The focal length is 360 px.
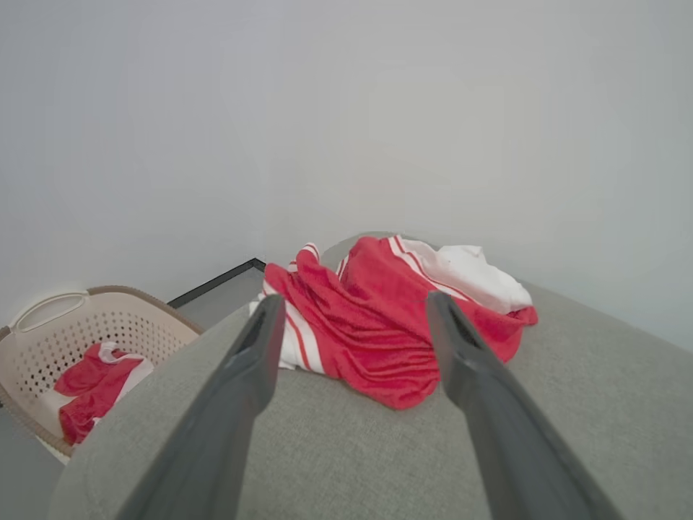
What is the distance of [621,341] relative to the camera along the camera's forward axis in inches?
13.66

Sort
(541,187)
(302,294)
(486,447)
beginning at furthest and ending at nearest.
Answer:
(541,187) > (302,294) > (486,447)

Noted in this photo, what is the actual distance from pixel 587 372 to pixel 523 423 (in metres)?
0.316

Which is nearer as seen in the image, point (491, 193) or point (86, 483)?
point (86, 483)

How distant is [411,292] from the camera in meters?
0.288

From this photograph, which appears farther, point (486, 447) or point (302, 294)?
point (302, 294)

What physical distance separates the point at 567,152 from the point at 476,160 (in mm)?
133

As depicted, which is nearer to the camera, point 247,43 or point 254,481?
point 254,481

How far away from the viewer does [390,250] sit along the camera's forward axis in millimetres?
348

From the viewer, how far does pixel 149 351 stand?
66.5cm

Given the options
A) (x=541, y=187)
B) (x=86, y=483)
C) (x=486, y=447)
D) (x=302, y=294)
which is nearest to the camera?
(x=486, y=447)

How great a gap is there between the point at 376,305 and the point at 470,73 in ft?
1.432

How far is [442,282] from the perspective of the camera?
33.2cm

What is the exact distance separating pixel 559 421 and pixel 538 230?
39.0 cm

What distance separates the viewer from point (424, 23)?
521mm

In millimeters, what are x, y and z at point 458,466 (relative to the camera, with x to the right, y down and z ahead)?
(74, 136, 232)

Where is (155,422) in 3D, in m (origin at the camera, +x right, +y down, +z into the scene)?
(-0.127, 0.108, 0.238)

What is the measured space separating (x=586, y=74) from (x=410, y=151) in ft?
0.909

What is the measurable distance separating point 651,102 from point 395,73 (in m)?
0.369

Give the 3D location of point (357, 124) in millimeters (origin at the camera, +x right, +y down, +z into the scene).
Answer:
(20, -250, 641)

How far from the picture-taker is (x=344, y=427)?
0.817 ft

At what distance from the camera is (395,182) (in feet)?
2.146

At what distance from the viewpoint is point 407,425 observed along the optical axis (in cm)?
25.3
